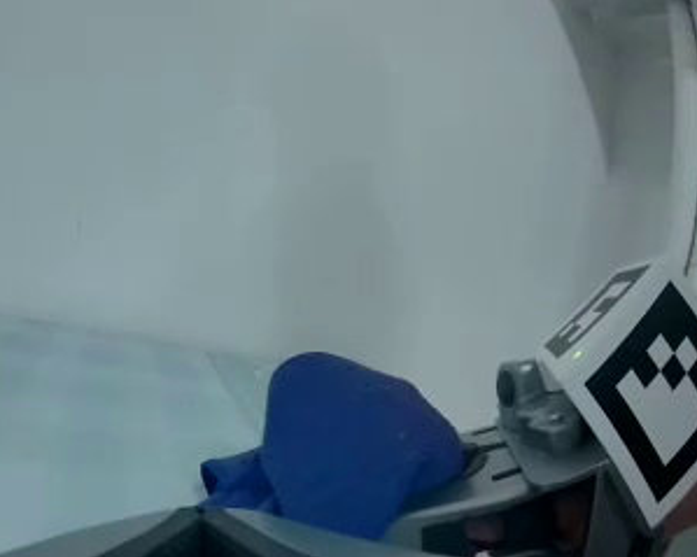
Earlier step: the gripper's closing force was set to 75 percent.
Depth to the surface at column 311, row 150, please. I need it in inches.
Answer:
That's 22.6 in.
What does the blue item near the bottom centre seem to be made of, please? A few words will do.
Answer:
Fabric, it seems
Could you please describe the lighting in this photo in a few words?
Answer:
Dim, with a cool tint
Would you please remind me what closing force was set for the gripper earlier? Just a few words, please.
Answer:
75 percent
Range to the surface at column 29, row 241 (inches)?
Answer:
Maybe 13.6 in.
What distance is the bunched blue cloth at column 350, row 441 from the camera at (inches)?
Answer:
Looks like 5.9 in.
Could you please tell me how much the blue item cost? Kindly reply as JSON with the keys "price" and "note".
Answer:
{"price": null, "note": "The price can't be told from the photo."}
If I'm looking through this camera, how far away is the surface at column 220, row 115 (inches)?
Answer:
19.1 in from the camera.
